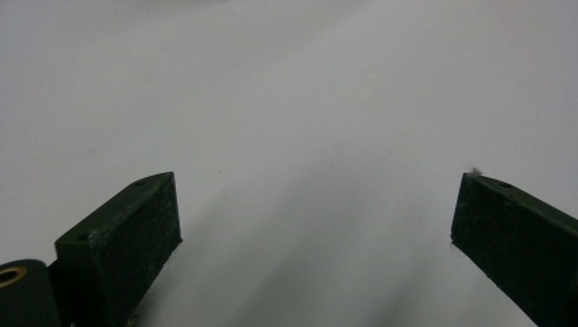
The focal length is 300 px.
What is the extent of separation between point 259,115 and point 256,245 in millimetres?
84

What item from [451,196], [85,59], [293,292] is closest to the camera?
[293,292]

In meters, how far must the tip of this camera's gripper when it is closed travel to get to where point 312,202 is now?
0.04

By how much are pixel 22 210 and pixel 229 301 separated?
0.13m

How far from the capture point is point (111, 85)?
21.2 cm

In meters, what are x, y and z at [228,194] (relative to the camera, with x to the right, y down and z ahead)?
(-0.032, 0.016, 0.154)

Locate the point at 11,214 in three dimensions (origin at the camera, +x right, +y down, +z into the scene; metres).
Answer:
(-0.147, 0.027, 0.155)

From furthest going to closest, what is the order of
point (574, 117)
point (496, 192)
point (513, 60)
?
point (513, 60), point (574, 117), point (496, 192)

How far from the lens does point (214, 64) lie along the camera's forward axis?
0.22 metres

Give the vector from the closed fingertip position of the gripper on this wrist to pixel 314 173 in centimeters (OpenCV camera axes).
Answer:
(0.4, -0.2, 4.5)

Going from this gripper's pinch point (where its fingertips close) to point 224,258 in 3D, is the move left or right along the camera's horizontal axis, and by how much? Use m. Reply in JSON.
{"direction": "left", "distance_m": 0.039}

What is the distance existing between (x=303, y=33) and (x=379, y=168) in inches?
5.38

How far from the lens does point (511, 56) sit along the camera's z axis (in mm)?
204

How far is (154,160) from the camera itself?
0.558ft

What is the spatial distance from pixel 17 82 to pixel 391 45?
28.2 centimetres

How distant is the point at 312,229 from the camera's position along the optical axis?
14.0 cm

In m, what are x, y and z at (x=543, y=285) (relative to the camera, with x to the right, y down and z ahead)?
(0.058, 0.028, 0.067)

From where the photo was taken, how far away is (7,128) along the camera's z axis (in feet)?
0.63

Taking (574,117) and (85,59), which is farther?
(85,59)

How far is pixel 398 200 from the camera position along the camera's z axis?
0.479ft

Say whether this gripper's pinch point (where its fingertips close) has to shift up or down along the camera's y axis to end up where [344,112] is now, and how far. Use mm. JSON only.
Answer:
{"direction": "up", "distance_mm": 39}

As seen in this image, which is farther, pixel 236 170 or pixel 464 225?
pixel 236 170

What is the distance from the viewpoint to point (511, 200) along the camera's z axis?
0.07 metres

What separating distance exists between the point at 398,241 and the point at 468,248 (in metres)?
0.05

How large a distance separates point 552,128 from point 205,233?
0.652ft

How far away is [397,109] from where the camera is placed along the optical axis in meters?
0.18

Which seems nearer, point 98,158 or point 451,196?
point 451,196
